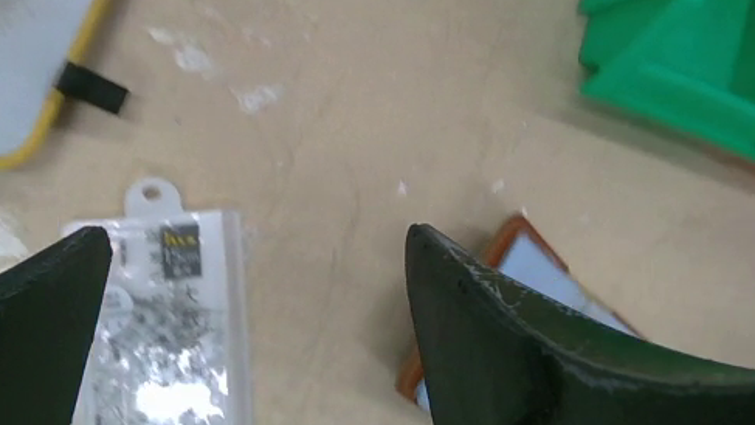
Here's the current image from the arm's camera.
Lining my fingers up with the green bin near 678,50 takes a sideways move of 9.2 in to the right.
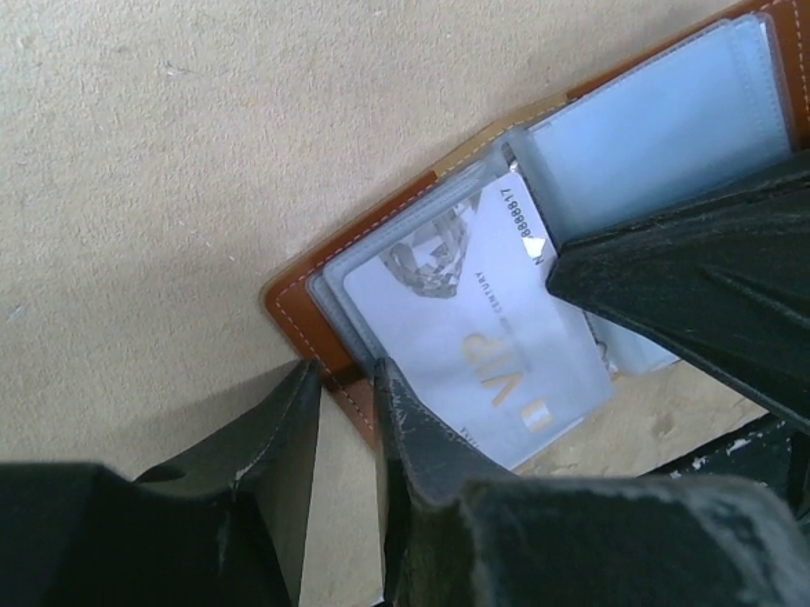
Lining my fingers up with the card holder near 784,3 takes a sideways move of 4.3 in to the right.
